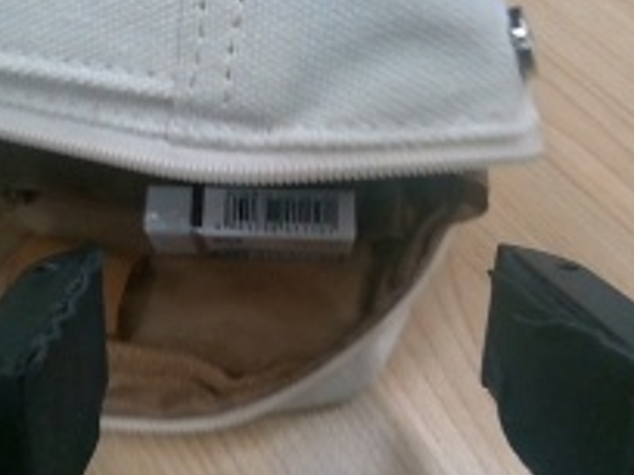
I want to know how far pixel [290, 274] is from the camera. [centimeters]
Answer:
15 cm.
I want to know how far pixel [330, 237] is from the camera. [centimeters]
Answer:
14 cm.
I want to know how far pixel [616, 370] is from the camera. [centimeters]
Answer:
8 cm.
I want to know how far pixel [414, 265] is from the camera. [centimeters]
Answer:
14 cm.
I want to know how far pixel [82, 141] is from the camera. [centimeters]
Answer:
10 cm.
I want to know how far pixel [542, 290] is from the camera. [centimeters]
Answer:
9 cm.
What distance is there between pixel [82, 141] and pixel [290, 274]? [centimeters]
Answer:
6 cm.
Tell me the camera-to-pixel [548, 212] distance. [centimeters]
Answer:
17 cm.
